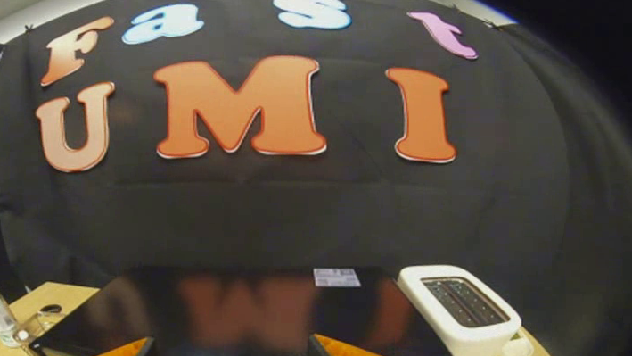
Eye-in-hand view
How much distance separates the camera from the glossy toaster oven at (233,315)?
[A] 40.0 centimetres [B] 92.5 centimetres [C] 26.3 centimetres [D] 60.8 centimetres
C
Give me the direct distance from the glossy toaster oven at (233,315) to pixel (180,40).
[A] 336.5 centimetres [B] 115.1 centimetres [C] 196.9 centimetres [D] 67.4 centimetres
D
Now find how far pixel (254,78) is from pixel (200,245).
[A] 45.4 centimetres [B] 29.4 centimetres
A
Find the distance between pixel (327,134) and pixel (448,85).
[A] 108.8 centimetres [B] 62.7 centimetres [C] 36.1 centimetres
C
